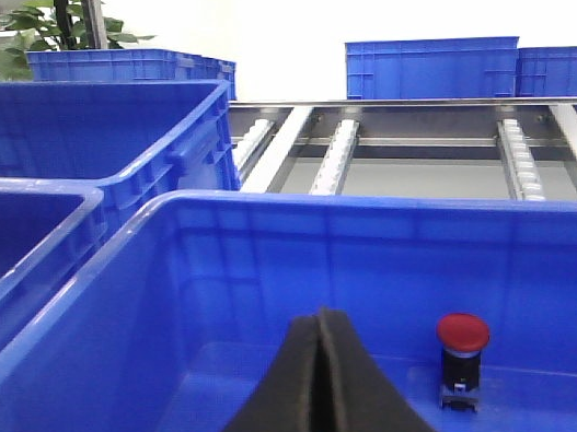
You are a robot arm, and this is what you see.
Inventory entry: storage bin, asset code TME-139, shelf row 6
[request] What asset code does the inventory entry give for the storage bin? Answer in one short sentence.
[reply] The asset code is TME-139.
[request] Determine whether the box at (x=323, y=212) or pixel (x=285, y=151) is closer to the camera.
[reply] the box at (x=323, y=212)
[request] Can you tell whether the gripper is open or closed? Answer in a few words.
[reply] Not clear from this view
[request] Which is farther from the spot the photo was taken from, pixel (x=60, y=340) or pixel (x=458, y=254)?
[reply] pixel (x=458, y=254)
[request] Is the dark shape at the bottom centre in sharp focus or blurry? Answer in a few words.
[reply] It is blurry
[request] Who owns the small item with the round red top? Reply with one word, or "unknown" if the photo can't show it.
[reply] Unknown
